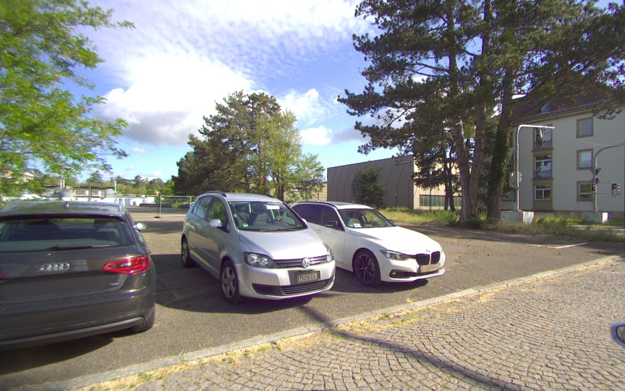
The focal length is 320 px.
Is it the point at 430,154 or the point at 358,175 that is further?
the point at 358,175

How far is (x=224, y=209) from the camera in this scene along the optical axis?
18.2ft

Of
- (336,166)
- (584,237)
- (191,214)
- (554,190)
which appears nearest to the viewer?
(191,214)

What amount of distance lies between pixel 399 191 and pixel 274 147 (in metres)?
27.4

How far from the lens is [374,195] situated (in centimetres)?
4636

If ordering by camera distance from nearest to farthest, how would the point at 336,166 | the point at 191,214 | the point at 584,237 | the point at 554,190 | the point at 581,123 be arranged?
1. the point at 191,214
2. the point at 584,237
3. the point at 554,190
4. the point at 581,123
5. the point at 336,166

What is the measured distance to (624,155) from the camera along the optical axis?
33409 mm

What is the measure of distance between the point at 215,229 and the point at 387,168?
59395 millimetres

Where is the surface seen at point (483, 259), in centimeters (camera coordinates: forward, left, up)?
(843, -444, -156)

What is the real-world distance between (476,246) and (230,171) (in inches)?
1907

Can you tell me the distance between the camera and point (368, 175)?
48026mm

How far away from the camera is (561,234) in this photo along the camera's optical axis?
14119 millimetres

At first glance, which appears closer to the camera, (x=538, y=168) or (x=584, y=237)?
(x=584, y=237)

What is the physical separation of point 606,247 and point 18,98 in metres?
18.4

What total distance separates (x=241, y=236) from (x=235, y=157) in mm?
39458

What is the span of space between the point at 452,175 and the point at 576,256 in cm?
3228

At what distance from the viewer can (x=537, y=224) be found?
54.7 ft

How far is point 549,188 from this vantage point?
3899 centimetres

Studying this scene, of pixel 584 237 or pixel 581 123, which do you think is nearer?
pixel 584 237

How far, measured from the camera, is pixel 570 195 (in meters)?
37.3

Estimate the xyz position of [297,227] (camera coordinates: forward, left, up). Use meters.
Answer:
(5.50, 0.31, -0.50)

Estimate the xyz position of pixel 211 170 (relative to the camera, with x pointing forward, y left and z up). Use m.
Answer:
(44.95, 14.48, 3.61)

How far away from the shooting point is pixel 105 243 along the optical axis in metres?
3.11
